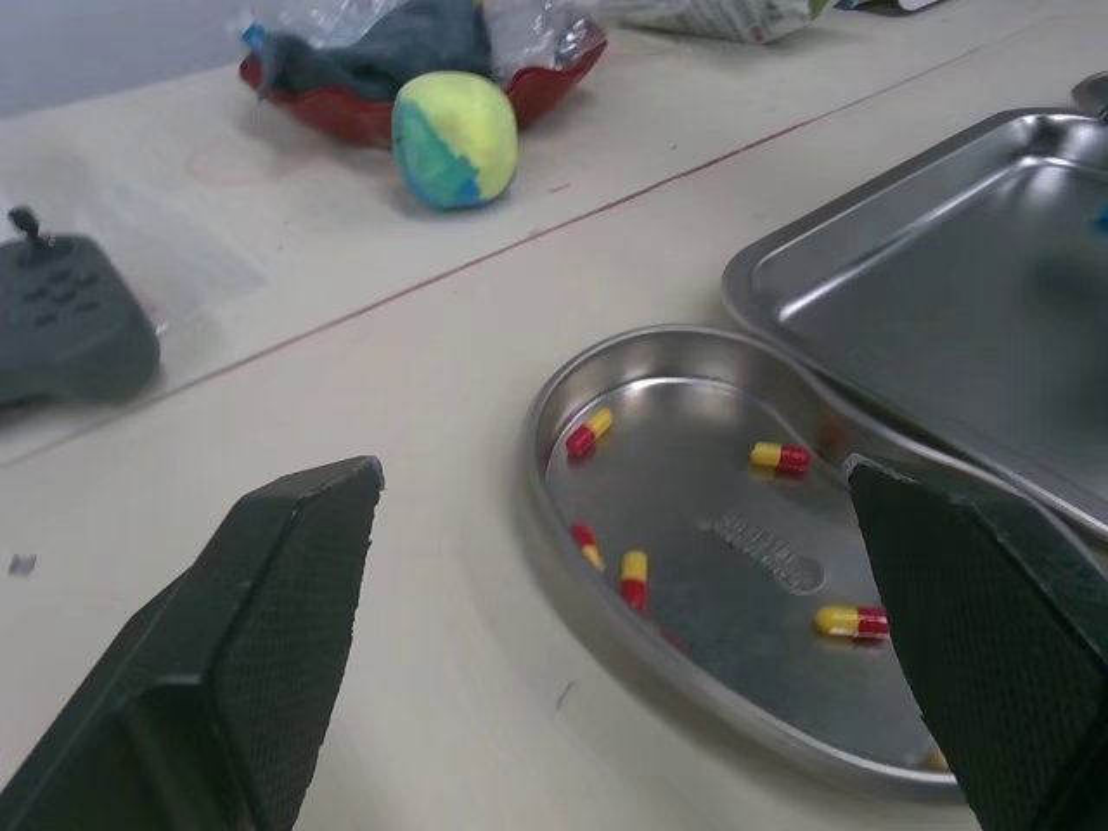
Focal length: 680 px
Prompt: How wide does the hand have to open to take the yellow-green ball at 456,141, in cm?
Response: 6.5 centimeters.

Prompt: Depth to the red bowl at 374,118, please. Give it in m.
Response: 0.392 meters.

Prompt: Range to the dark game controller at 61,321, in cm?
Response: 24.3 centimeters.

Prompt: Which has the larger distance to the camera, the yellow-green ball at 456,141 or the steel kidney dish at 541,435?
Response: The yellow-green ball.

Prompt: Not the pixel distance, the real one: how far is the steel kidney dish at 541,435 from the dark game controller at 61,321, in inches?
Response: 7.1 inches.

